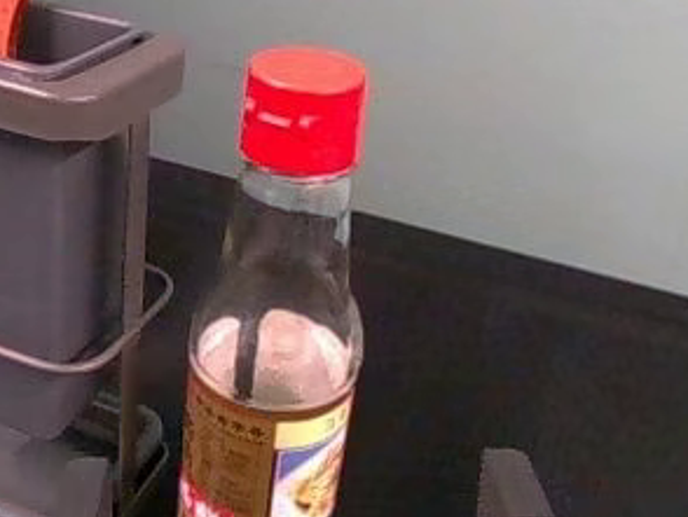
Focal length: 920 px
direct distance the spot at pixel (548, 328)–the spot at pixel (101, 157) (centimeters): 26.6
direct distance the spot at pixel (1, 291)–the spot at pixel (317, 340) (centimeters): 8.9
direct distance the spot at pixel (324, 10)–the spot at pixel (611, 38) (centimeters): 23.3
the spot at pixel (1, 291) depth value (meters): 0.250
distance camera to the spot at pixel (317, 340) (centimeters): 23.7
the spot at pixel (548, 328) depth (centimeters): 44.3
